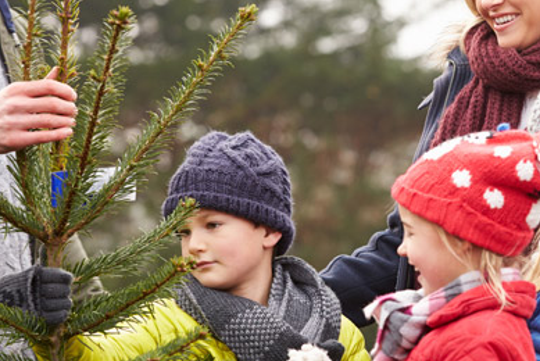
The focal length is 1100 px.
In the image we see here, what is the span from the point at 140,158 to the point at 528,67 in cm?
117

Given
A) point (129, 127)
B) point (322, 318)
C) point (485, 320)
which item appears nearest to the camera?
point (485, 320)

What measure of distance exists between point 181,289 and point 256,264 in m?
0.23

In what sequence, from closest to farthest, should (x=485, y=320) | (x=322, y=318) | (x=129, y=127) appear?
(x=485, y=320) → (x=322, y=318) → (x=129, y=127)

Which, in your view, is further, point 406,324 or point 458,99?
point 458,99

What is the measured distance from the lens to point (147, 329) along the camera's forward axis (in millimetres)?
2583

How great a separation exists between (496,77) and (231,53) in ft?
3.20

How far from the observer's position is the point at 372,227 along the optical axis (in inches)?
515

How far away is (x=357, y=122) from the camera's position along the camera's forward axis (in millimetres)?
13814

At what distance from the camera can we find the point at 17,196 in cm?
211

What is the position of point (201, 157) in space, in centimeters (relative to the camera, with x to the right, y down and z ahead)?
(-18, -6, 285)

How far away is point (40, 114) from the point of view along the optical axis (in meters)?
2.00

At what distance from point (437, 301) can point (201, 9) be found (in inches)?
441

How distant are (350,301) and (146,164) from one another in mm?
1209

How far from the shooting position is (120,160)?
2172 mm

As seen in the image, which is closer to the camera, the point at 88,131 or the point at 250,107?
the point at 88,131

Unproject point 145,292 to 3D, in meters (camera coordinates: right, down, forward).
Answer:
(-0.24, 0.21, 2.09)

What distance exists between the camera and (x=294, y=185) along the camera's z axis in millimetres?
12847

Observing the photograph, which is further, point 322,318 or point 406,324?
point 322,318

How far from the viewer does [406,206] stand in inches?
86.3

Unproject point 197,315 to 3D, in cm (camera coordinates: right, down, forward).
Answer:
(-18, 33, 270)

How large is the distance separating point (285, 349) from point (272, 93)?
1053 cm

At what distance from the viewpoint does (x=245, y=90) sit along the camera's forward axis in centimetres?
1323
